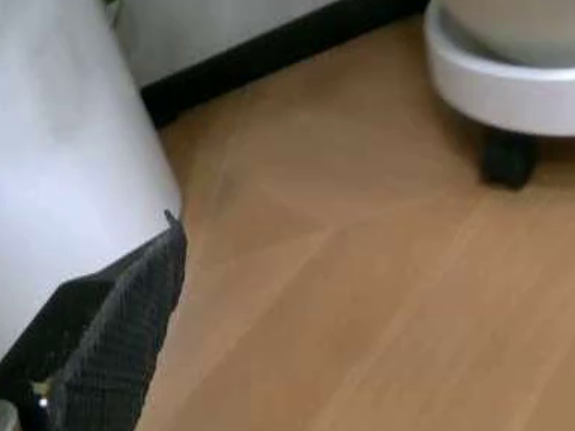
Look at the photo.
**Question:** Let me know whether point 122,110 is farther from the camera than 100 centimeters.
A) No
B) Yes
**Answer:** A) No

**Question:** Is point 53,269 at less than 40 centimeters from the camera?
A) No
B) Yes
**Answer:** A) No

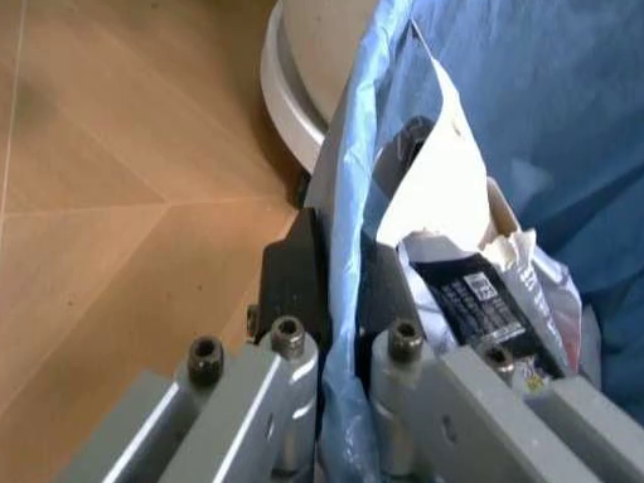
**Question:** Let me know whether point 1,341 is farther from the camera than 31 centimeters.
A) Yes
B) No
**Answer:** A) Yes

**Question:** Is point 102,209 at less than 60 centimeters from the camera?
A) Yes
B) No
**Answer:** A) Yes

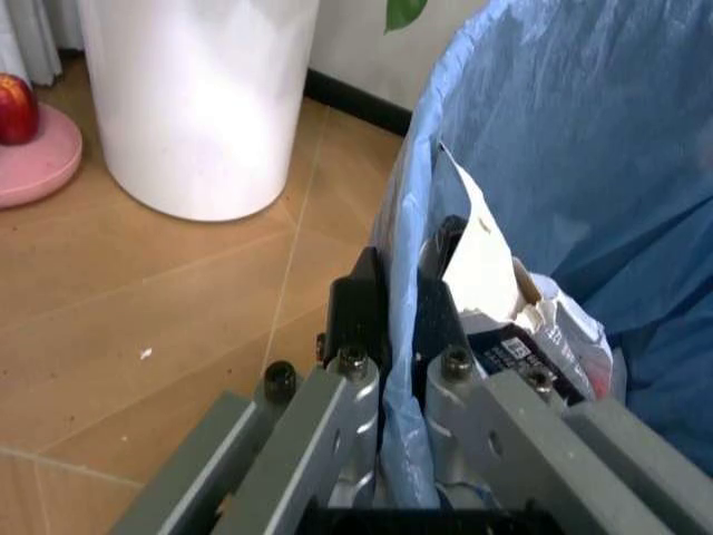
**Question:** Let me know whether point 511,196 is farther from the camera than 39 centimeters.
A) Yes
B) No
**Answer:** B) No

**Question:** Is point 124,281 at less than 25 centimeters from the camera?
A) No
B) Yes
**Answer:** A) No

